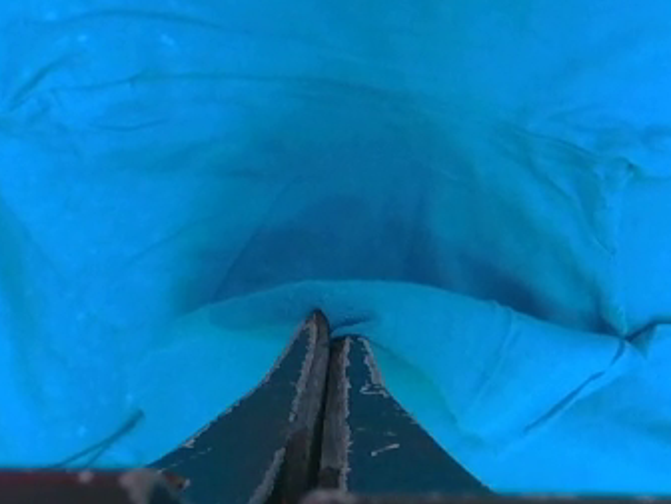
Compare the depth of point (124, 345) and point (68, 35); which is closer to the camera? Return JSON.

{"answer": "point (68, 35)"}

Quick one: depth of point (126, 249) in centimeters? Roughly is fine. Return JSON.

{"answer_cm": 25}

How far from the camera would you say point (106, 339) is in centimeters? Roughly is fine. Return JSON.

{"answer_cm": 26}

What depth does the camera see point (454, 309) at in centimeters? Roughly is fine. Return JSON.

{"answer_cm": 27}

